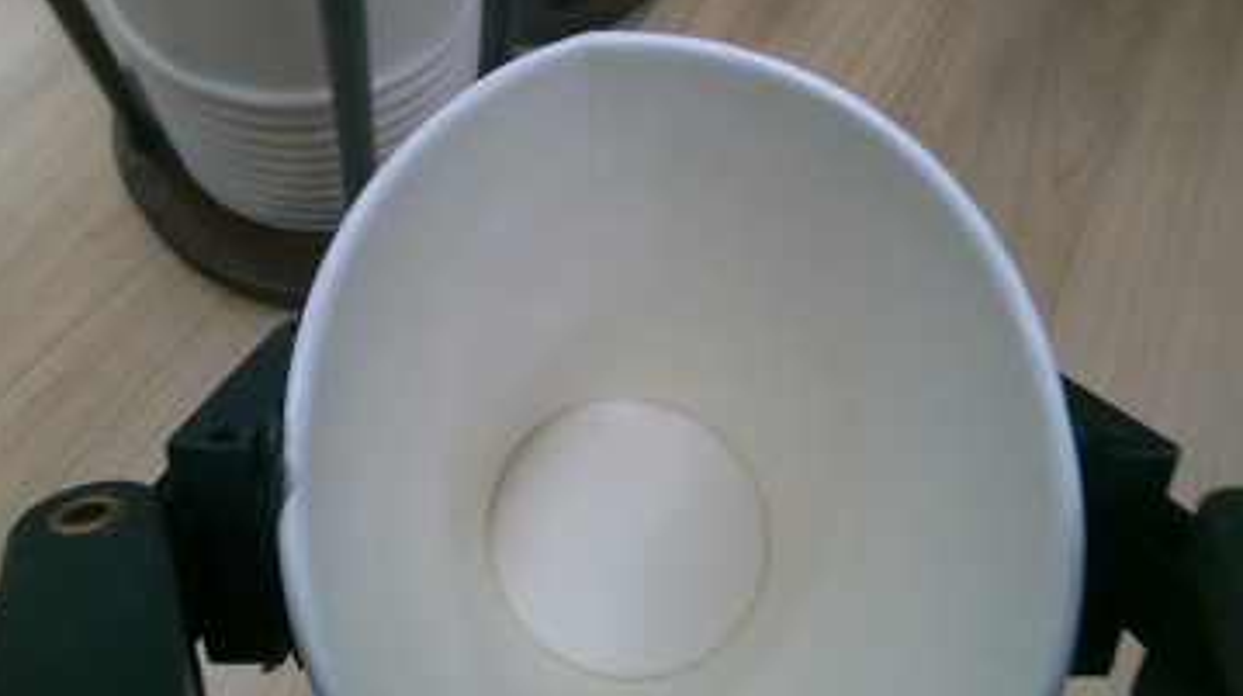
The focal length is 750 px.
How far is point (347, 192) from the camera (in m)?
0.14
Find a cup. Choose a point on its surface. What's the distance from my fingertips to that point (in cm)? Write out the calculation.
Where the fingertips would meet: pixel (614, 356), depth ~ 11.2 cm
Cup: pixel (680, 431), depth ~ 13.7 cm
Forward = object depth - fingertip depth = 13.7 - 11.2 = 2.5 cm
Right of the fingertips ~ 1.4 cm
Down from the fingertips ~ 1.4 cm
Distance = sqrt(forward**2 + right**2 + down**2) = sqrt(2.5**2 + 1.4**2 + 1.4**2) = 3.2 cm
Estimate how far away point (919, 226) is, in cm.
7.7
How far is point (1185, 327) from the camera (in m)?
0.22
